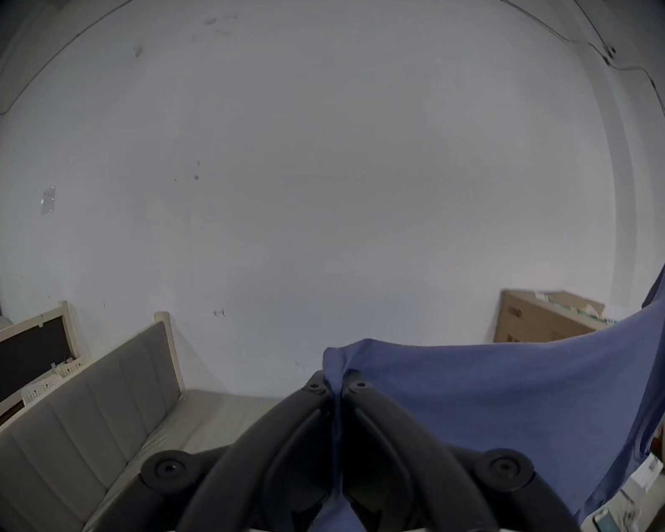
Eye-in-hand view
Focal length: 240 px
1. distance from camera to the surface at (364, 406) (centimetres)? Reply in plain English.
The z-distance from the camera to the surface at (364, 406) is 7.6 centimetres.
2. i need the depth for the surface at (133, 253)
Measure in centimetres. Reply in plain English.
From the viewpoint of this photo, the surface at (133, 253) is 85.0 centimetres away.
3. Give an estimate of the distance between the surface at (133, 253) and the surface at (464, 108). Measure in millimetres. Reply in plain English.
Straight-line distance, the surface at (133, 253) to the surface at (464, 108): 1649 millimetres.
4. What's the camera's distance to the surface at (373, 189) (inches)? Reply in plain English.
The surface at (373, 189) has a depth from the camera of 34.3 inches.
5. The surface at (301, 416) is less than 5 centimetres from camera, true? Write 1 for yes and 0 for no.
0
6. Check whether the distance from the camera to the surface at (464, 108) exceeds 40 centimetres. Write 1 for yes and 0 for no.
1
